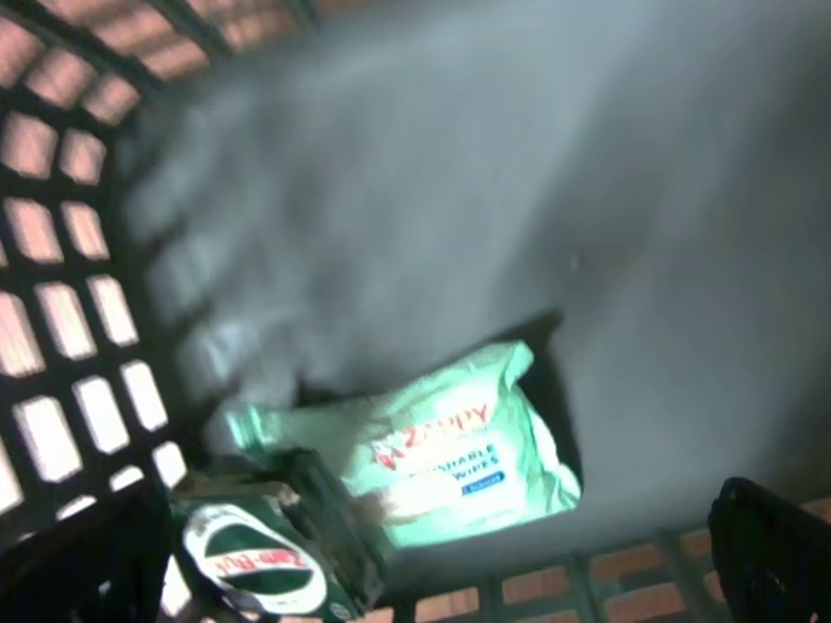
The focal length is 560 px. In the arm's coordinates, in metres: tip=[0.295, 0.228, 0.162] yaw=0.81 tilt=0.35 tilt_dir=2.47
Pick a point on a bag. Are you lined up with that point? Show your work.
Bag: pixel (437, 449)
Going straight down, the gripper lands at: (443, 361)
Error right in the image ≈ -0.002 m
Error up in the image ≈ -0.027 m
Image right, in the arm's axes = (cos(yaw), sin(yaw)) = (cos(0.81), sin(0.81)) = (0.689, 0.724)
Image up, in the arm's axes = (-sin(yaw), cos(yaw)) = (-0.724, 0.689)
Move = error right × image right + error up × image up = -0.002 × (0.689, 0.724) + (-0.027) × (-0.724, 0.689) = (0.018, -0.020) m
Target = tip + move = (0.295, 0.228) + (0.018, -0.020) = (0.313, 0.208) m
Length of the move = √(0.018² + (-0.020)²) = 0.027 m
Lined up (within 0.02 m)? 0.027 ≥ 0.02, so no
